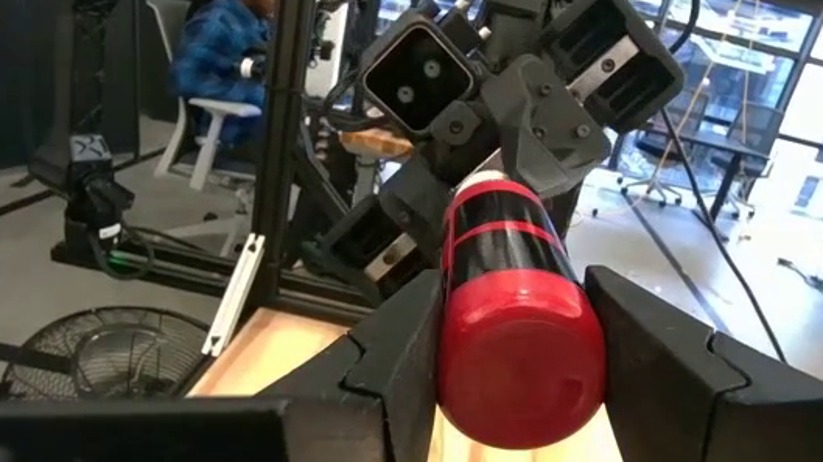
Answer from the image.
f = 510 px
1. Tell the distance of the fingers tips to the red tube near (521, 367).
2.3 cm
